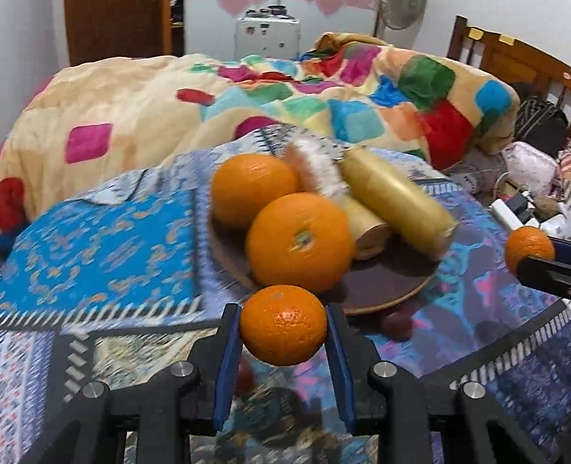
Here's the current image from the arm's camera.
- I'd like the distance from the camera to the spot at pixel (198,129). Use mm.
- Roughly 446 millimetres.
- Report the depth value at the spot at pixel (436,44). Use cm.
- It's 139 centimetres away.
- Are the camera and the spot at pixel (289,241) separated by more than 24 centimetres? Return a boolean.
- false
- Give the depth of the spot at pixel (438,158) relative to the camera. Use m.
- It's 0.57 metres away.
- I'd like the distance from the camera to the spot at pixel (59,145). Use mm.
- Somewhere near 413 millimetres.
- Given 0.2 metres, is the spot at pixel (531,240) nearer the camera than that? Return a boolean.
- true
